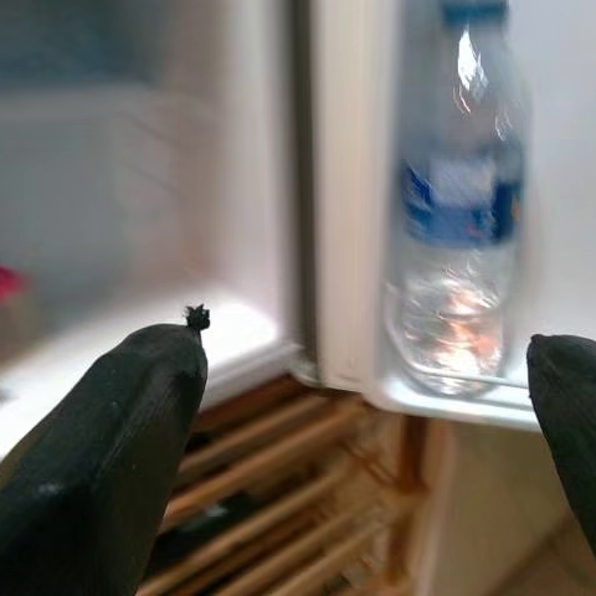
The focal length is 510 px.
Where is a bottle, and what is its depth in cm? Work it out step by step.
Pixel: (463, 167)
Opposite edges: (403, 193), (520, 199)
Apparent size = sqrt((520 - 403)^2 + (199 - 193)^2) = 117 px
Actual size: about 6.8 cm
Depth = focal length * actual size / apparent size = 510 * 6.8 / 117 = 29.6 cm
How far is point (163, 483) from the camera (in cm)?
7.9
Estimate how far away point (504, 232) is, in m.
0.289
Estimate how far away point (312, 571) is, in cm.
54.7
